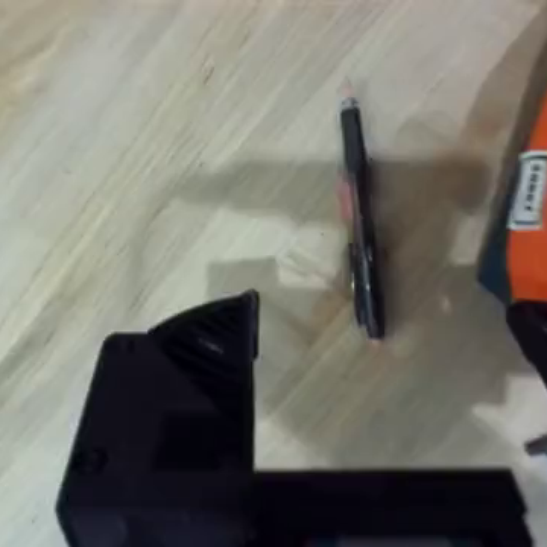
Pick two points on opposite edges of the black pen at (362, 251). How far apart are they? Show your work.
Actual size ≈ 13.8 cm
Opposite edges: (349, 96), (370, 338)
Apparent size = √((370 - 349)² + (338 - 96)²) = 243 px
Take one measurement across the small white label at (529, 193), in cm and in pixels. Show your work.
Actual size ≈ 3.9 cm
Opposite edges: (523, 230), (536, 151)
Apparent size = √((536 - 523)² + (230 - 151)²) = 80 px
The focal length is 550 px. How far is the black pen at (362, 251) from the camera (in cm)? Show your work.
Depth = focal length · actual size / apparent size = 550 · 13.8 / 243 = 31.2 cm
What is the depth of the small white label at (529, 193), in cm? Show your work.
Depth = focal length · actual size / apparent size = 550 · 3.9 / 80 = 26.8 cm
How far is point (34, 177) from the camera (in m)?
0.340
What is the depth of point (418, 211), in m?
0.313
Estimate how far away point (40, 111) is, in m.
0.338
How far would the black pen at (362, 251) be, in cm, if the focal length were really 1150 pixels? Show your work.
Depth = focal length · actual size / apparent size = 1150 · 13.8 / 243 = 65.3 cm
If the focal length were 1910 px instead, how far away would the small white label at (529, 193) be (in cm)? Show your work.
Depth = focal length · actual size / apparent size = 1910 · 3.9 / 80 = 93.1 cm
